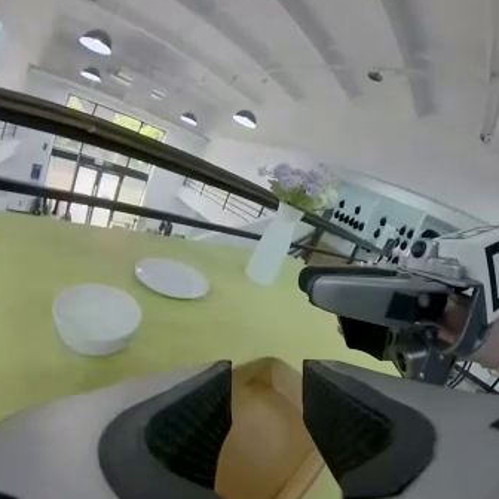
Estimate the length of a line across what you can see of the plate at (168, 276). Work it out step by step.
Real span ≈ 15.1 cm
Edge pixels: (137, 264), (206, 292)
Apparent span = √((206 − 137)² + (292 − 264)²) = 74 px
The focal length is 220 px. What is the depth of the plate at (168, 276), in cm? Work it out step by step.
Distance = focal length × real span ÷ apparent span = 220 × 15.1 ÷ 74 = 44.9 cm
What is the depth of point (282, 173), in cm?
51.2
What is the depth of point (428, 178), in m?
3.19
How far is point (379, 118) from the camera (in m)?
3.70
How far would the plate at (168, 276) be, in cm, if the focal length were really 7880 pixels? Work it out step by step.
Distance = focal length × real span ÷ apparent span = 7880 × 15.1 ÷ 74 = 1607.9 cm
